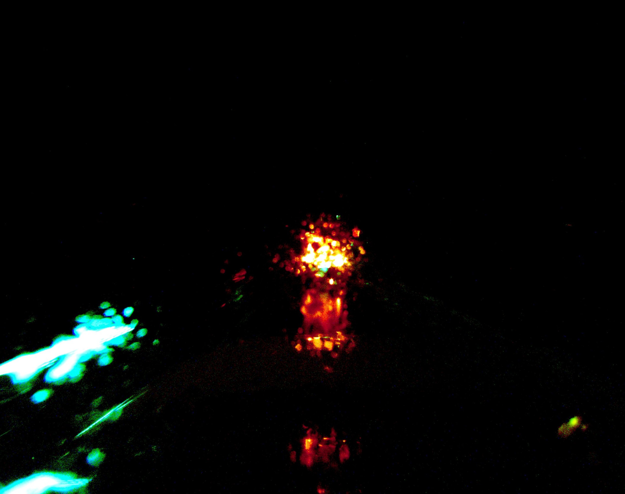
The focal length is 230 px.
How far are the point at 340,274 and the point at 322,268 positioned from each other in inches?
34.8

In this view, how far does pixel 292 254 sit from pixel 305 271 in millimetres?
37057

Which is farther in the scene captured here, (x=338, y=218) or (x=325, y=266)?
(x=338, y=218)

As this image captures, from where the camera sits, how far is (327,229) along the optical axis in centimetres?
6157

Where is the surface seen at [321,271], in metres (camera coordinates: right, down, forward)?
(0.19, 1.18, 10.63)

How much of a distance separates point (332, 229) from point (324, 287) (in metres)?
51.1

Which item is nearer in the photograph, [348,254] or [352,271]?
[352,271]

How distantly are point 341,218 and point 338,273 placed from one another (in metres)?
51.1

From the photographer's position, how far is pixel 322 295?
10541 millimetres

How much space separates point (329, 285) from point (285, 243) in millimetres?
52733

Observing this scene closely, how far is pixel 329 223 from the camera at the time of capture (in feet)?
201

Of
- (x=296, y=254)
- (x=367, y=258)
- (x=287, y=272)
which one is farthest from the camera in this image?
(x=296, y=254)

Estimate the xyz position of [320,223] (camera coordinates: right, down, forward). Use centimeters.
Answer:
(98, -581, 6191)

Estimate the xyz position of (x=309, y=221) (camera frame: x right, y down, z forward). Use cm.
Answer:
(-214, -641, 6257)

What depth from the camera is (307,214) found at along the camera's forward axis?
205 feet

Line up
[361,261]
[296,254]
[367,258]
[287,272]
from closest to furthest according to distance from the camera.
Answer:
[287,272] < [367,258] < [361,261] < [296,254]

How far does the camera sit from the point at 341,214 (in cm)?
6081

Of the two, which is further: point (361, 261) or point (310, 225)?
point (310, 225)

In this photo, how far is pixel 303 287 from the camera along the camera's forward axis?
8974 millimetres

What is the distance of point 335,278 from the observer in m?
10.8

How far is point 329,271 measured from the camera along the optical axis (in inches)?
419

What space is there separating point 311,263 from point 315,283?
923 millimetres

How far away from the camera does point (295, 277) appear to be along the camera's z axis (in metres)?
11.9
